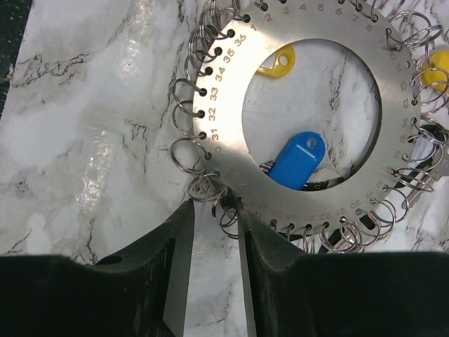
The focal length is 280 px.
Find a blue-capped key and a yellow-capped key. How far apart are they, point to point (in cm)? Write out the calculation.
Blue-capped key: at (299, 158), depth ≈ 16.2 cm
Yellow-capped key: at (279, 69), depth ≈ 15.6 cm
Difference across the image ≈ 5.2 cm
Depth difference = 16.2 - 15.6 = 0.6 cm
Straight-line distance = √(difference across the image² + depth difference²) = √(5.2² + 0.6²) = 5.2 cm
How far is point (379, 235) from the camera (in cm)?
18.7
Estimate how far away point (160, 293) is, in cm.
7.2
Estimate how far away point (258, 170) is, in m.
0.159
